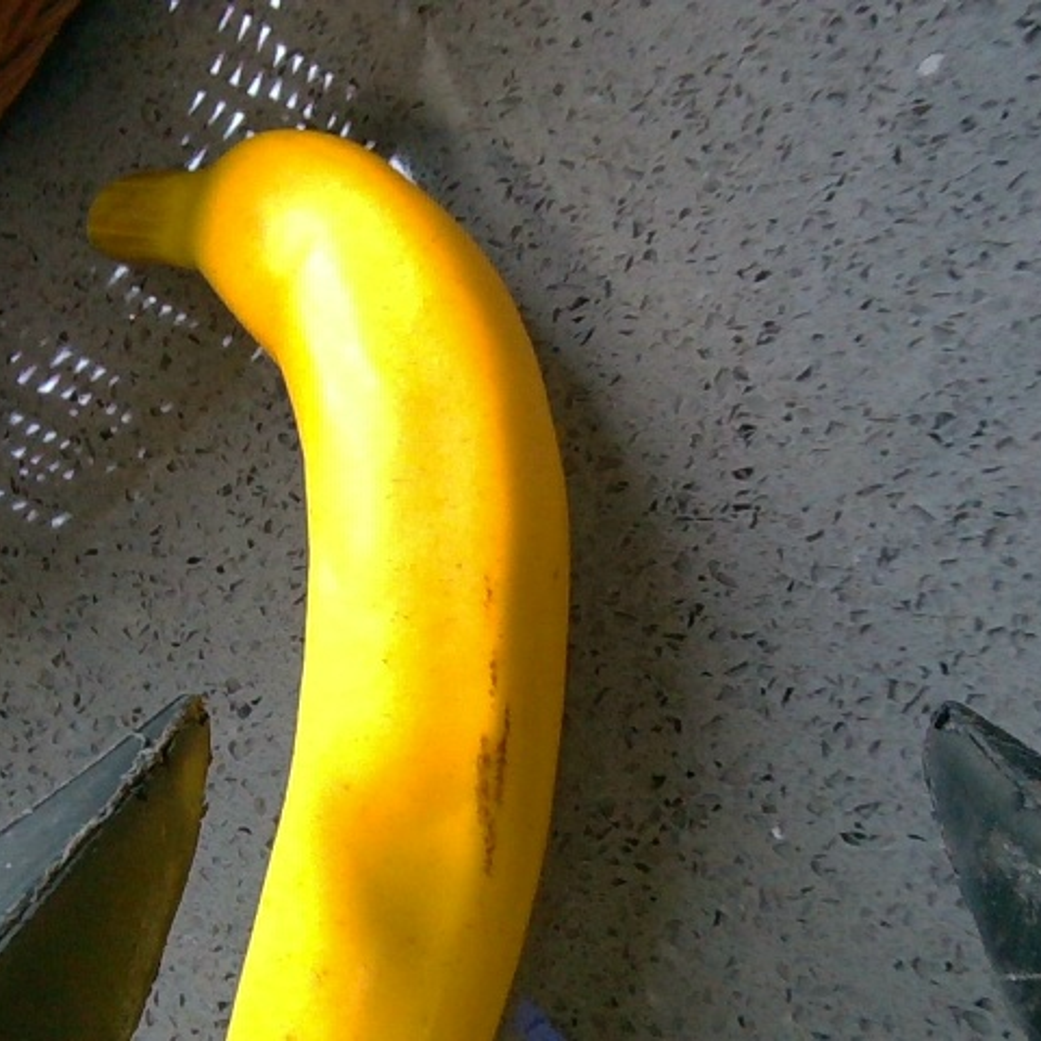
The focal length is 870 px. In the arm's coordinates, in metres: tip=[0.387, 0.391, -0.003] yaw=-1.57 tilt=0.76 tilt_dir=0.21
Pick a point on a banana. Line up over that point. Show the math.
Banana: at (389, 933)
Where the gripper would land: (592, 723)
Error right in the picture ≈ -0.023 m
Error up in the picture ≈ -0.026 m
Picture right, in the arm's axes = (cos(yaw), sin(yaw)) = (cos(-1.57), sin(-1.57)) = (0.001, -1.000)
Picture up, in the arm's axes = (-sin(yaw), cos(yaw)) = (1.000, 0.001)
Move = error right * picture right + error up * picture up = -0.023 * (0.001, -1.000) + (-0.026) * (1.000, 0.001) = (-0.026, 0.023) m
Goal = tip + move = (0.387, 0.391) + (-0.026, 0.023) = (0.361, 0.414) m
Length of the move = sqrt((-0.026)^2 + 0.023^2) = 0.035 m
Already lined up (within 0.02 m)? 0.035 >= 0.02, so no
